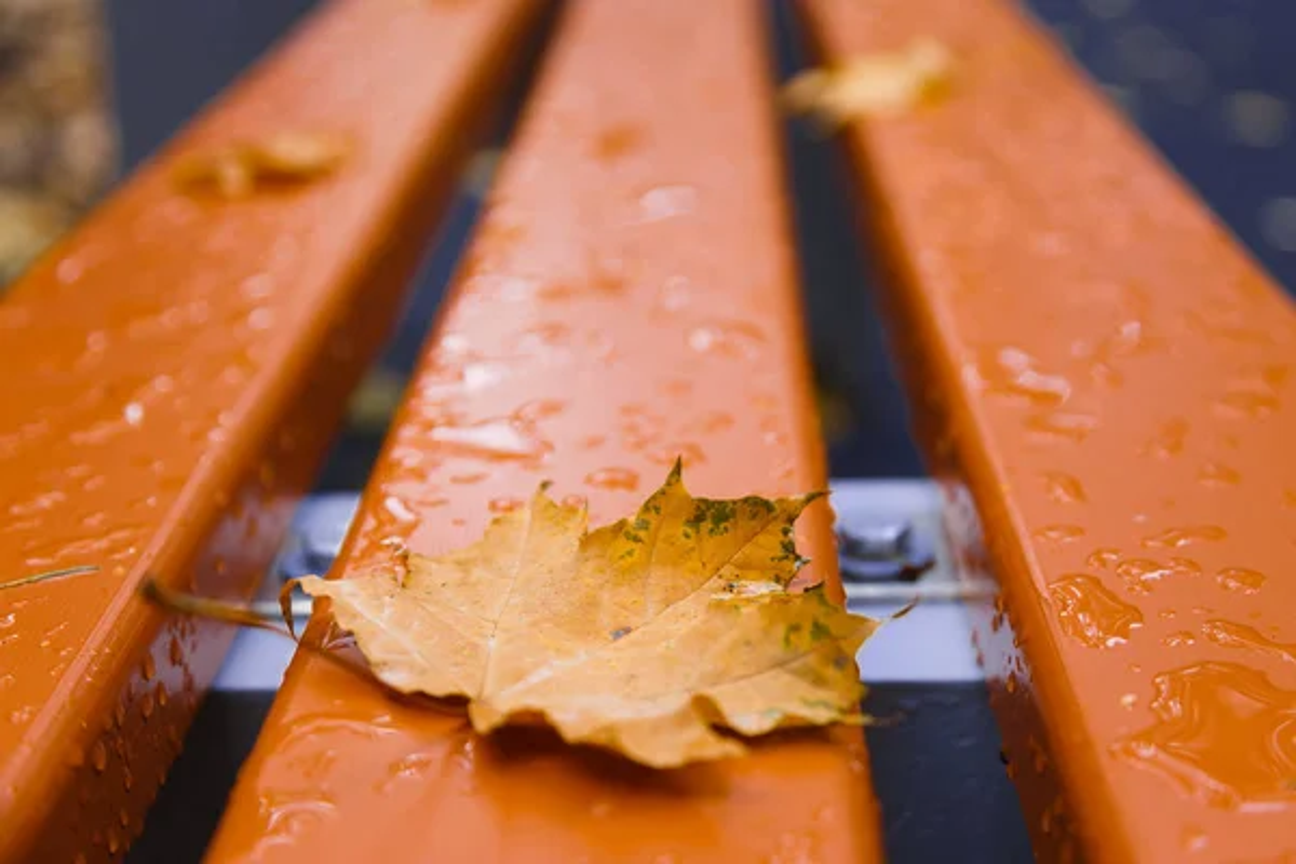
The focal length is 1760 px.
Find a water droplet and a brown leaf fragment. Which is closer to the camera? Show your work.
Water droplet: at (493, 439), depth ≈ 36.0 cm
Brown leaf fragment: at (616, 625), depth ≈ 29.8 cm
Comparison: 29.8 < 36.0
Closer to the camera: brown leaf fragment
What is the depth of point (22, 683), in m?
0.286
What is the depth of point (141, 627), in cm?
30.2
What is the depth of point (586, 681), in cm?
28.5
